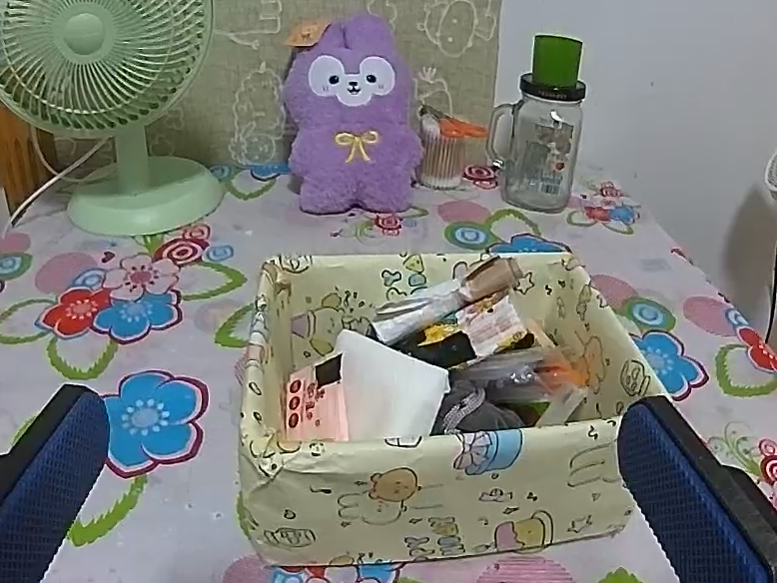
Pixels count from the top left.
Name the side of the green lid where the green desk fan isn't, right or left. Right.
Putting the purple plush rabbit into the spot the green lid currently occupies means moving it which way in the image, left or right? Right.
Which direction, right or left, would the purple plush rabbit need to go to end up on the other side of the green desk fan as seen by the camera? Left.
